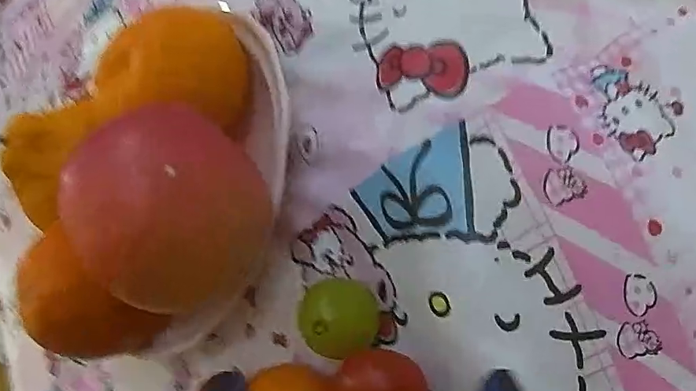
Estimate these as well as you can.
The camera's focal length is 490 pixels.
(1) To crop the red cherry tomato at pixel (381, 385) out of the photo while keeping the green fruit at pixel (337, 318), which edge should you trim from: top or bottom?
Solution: bottom
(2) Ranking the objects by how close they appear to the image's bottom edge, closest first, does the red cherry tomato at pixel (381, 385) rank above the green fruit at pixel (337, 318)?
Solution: yes
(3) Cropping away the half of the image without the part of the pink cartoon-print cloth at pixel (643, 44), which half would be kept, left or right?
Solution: right
